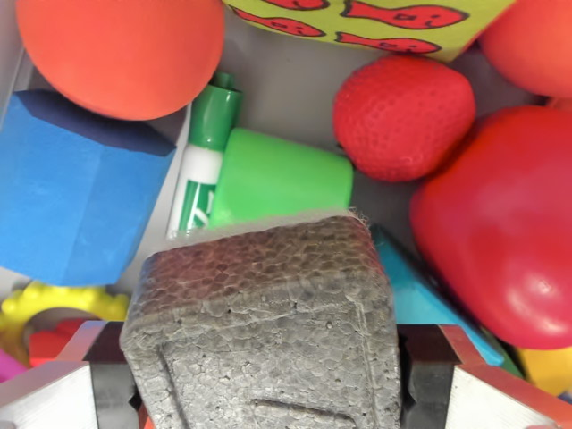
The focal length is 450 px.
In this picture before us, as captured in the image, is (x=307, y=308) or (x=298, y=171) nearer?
(x=307, y=308)

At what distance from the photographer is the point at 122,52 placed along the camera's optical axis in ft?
0.404

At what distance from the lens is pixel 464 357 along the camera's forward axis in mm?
97

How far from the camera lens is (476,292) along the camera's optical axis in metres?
0.141

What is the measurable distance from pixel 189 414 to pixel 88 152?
7.9 centimetres

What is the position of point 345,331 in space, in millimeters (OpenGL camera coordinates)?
(8, -22, -87)

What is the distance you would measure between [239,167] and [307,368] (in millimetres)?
79

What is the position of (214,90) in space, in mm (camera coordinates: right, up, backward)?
(-30, 43, -161)

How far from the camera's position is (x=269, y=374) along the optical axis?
0.298 ft

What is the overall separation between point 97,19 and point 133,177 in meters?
0.046

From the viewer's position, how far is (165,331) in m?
0.085

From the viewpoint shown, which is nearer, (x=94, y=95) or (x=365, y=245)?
(x=365, y=245)

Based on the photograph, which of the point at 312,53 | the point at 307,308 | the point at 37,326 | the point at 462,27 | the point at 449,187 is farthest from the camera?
the point at 37,326

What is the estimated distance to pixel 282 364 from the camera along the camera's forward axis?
90 millimetres

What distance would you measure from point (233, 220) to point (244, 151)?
2.3cm

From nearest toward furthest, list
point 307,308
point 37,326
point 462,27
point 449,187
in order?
1. point 307,308
2. point 462,27
3. point 449,187
4. point 37,326

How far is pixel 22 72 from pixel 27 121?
0.114ft

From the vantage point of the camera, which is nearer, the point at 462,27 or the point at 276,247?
the point at 276,247

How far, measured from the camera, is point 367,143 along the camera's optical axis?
150 mm

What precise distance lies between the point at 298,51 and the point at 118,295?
0.125 meters

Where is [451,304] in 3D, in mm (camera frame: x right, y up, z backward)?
(50, -30, -157)

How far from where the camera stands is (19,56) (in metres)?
0.149

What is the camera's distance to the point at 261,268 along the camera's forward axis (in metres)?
0.090
